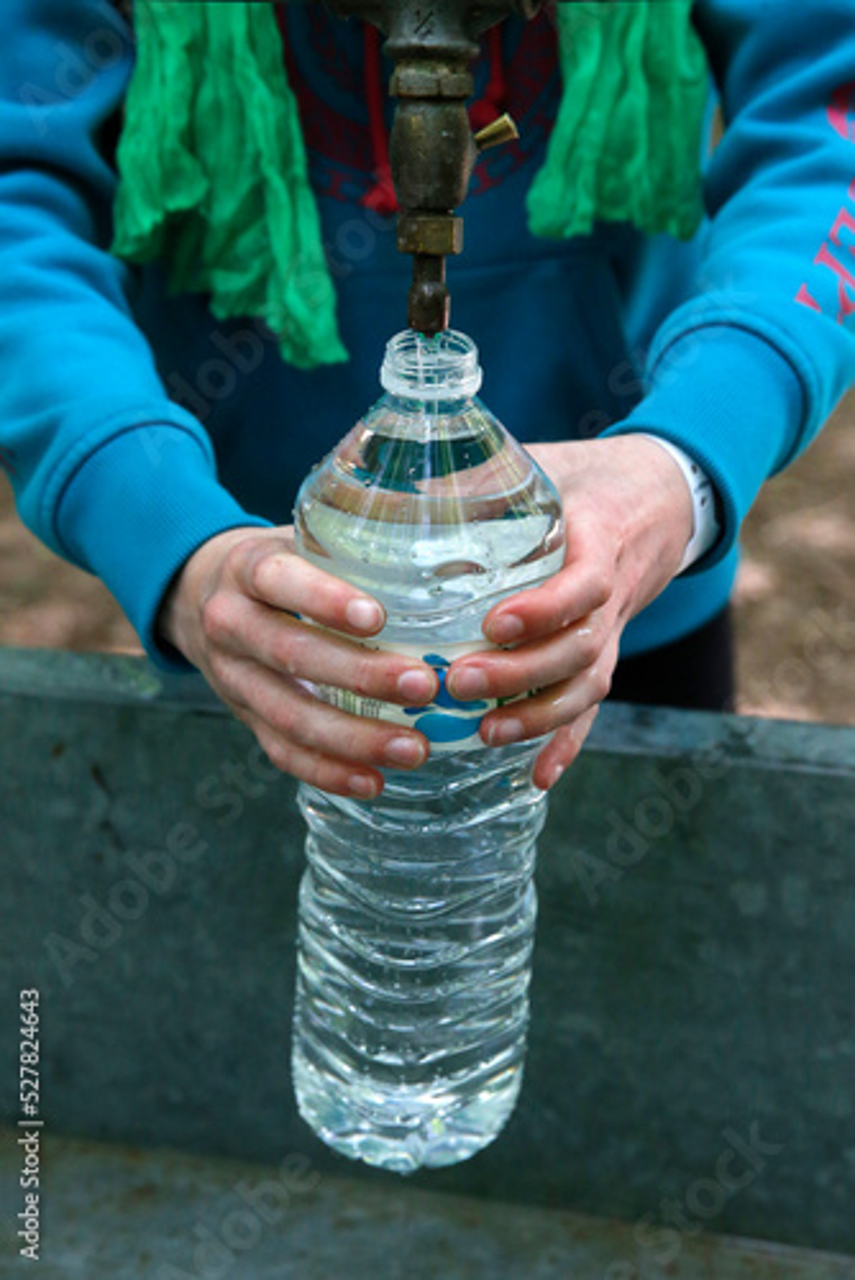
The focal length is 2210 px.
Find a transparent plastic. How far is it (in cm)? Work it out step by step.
Pixel: (446, 817)
Opposite edges: (408, 1171), (446, 334)
Span in pixels = √((446 - 408)² + (1171 - 334)²) = 838 px
Real span ≈ 30.5 cm
Distance from the camera = focal length × real span / span in pixels = 2210 × 30.5 / 838 = 80.4 cm
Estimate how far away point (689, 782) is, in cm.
78.4
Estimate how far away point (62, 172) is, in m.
0.79
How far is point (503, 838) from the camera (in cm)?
79.8
